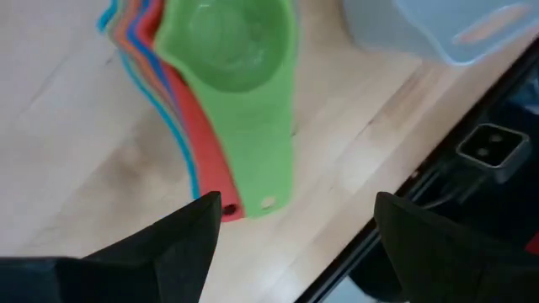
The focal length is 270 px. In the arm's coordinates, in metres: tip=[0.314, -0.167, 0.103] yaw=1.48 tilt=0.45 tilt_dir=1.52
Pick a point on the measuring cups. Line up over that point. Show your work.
Measuring cups: pixel (227, 50)
Going straight down, the gripper lands at: (258, 169)
Offset right in the image: about -0.012 m
Offset up in the image: about 0.058 m
Image right, in the arm's axes = (cos(yaw), sin(yaw)) = (cos(1.48), sin(1.48)) = (0.091, 0.996)
Image up, in the arm's axes = (-sin(yaw), cos(yaw)) = (-0.996, 0.091)
Move = offset right * image right + offset up * image up = -0.012 * (0.091, 0.996) + 0.058 * (-0.996, 0.091) = (-0.059, -0.007) m
Goal = tip + move = (0.314, -0.167) + (-0.059, -0.007) = (0.255, -0.174) m
Length of the move = sqrt((-0.059)^2 + (-0.007)^2) = 0.059 m
Already lined up (within 0.02 m)? 0.059 >= 0.02, so no
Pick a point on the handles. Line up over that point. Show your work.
Handles: pixel (256, 198)
Going straight down, the gripper lands at: (258, 169)
Offset right in the image: about 0.001 m
Offset up in the image: about -0.020 m
Image right, in the arm's axes = (cos(yaw), sin(yaw)) = (cos(1.48), sin(1.48)) = (0.091, 0.996)
Image up, in the arm's axes = (-sin(yaw), cos(yaw)) = (-0.996, 0.091)
Move = offset right * image right + offset up * image up = 0.001 * (0.091, 0.996) + (-0.020) * (-0.996, 0.091) = (0.020, -0.001) m
Goal = tip + move = (0.314, -0.167) + (0.020, -0.001) = (0.334, -0.168) m
Length of the move = sqrt(0.020^2 + (-0.001)^2) = 0.02002 m
Already lined up (within 0.02 m)? 0.02002 >= 0.02, so no
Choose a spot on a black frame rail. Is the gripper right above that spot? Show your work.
Black frame rail: pixel (441, 154)
Going straight down, the gripper lands at: (258, 169)
Offset right in the image: about 0.234 m
Offset up in the image: about -0.043 m (measured in the arm's xy plane; from this camera angle, the point appears above the landing spot)
Image right, in the arm's axes = (cos(yaw), sin(yaw)) = (cos(1.48), sin(1.48)) = (0.091, 0.996)
Image up, in the arm's axes = (-sin(yaw), cos(yaw)) = (-0.996, 0.091)
Move = offset right * image right + offset up * image up = 0.234 * (0.091, 0.996) + (-0.043) * (-0.996, 0.091) = (0.064, 0.229) m
Goal = tip + move = (0.314, -0.167) + (0.064, 0.229) = (0.378, 0.062) m
Length of the move = sqrt(0.064^2 + 0.229^2) = 0.238 m
Lined up (within 0.02 m)? 0.238 >= 0.02, so no
